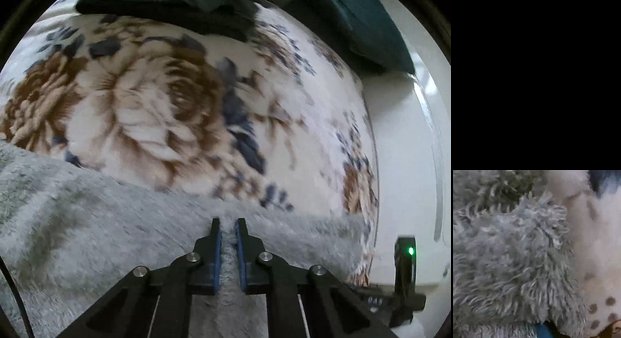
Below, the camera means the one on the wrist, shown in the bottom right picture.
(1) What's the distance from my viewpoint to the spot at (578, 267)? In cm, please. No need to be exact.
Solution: ~16 cm
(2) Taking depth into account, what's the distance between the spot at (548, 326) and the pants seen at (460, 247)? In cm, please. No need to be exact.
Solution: ~7 cm
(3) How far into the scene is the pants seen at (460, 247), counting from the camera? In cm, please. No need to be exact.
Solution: ~9 cm
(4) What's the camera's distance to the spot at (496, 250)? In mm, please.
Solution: ~92 mm
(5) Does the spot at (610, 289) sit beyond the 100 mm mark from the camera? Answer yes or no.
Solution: Yes
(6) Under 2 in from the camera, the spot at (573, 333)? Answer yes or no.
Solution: No
